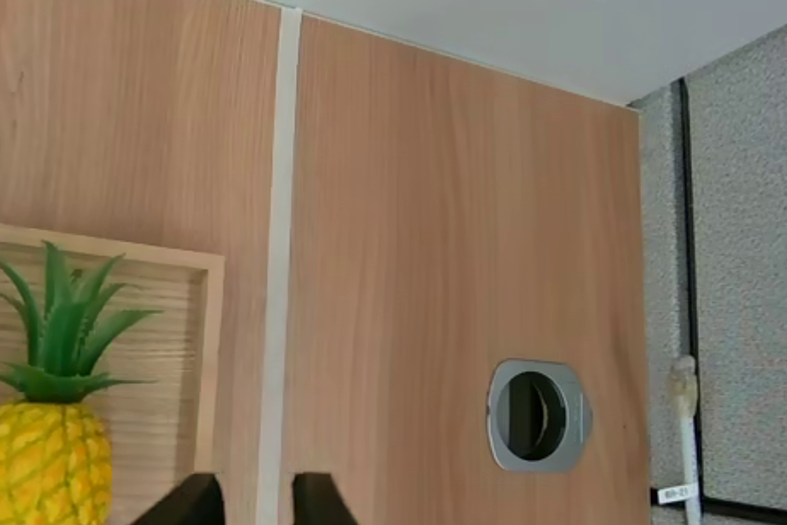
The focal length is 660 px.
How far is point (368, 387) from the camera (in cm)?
37.2
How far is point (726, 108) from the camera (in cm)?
41.7
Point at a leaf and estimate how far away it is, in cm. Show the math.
Location: (123, 319)
Edge pixels: (77, 364), (137, 311)
Apparent size = sqrt((137 - 77)^2 + (364 - 311)^2) = 80 px
Physical size ≈ 3.2 cm
Distance = focal length * physical size / apparent size = 660 * 3.2 / 80 = 26.4 cm
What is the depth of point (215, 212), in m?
0.35
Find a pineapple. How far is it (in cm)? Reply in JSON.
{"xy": [29, 507], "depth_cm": 23.7}
